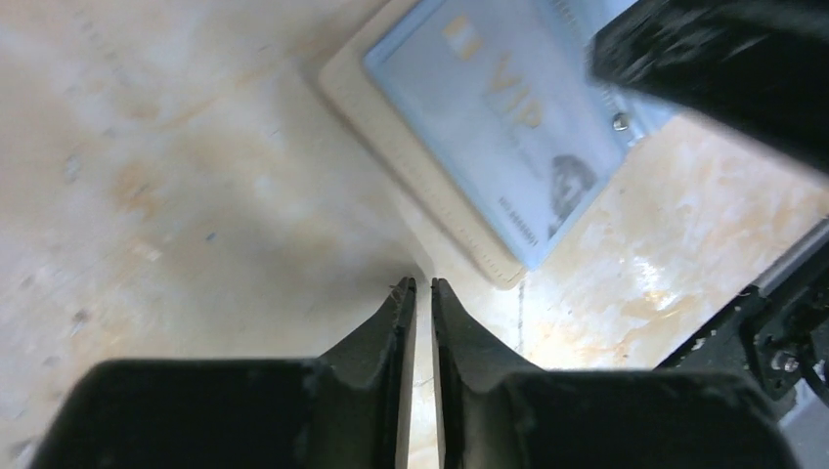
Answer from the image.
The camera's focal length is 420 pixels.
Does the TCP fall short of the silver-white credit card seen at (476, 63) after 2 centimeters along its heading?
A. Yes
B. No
A
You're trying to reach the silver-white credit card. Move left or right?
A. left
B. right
B
